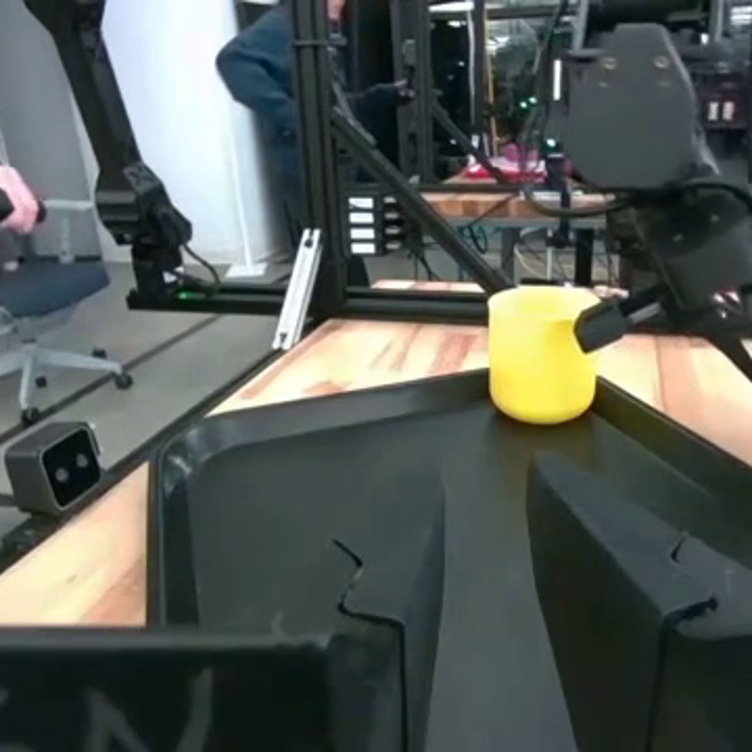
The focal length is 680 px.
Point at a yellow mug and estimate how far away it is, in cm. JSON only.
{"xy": [544, 372], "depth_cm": 50.9}
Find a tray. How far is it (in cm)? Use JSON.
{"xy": [287, 471], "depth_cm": 47.3}
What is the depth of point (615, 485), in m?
0.44
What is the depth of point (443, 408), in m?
0.56
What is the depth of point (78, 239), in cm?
328.9
